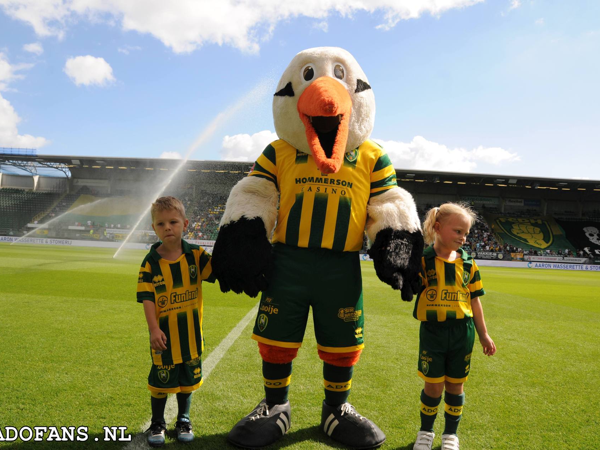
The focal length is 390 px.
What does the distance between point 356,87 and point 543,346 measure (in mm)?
4018

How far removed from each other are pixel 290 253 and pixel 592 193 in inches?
1532

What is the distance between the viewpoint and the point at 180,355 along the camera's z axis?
216 cm

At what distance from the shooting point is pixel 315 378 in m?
3.15

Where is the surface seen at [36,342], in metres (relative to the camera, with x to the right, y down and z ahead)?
(-2.49, 1.11, 3.70)

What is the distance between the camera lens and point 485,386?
10.4 ft

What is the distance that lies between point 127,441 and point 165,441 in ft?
0.64

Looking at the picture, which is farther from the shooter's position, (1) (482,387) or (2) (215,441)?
(1) (482,387)

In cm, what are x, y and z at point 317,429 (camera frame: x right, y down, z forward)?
(10, 120, 230)

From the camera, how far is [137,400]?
255 centimetres

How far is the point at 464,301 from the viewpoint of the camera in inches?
87.4

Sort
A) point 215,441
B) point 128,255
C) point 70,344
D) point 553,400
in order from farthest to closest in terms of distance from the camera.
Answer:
point 128,255
point 70,344
point 553,400
point 215,441

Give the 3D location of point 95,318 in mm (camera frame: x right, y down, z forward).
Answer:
(-2527, 1155, 4846)

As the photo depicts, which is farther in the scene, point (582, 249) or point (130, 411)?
point (582, 249)

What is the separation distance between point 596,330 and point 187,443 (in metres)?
6.03

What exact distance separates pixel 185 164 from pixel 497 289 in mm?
24946

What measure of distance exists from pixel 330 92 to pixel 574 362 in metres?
3.82

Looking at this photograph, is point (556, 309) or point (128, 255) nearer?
point (556, 309)

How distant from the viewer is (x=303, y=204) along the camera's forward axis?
7.29ft

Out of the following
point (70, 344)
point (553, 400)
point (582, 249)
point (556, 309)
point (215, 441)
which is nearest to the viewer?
point (215, 441)

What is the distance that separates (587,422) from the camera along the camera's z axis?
2572 mm

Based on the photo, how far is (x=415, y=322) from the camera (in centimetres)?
560

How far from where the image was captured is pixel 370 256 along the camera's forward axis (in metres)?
2.23
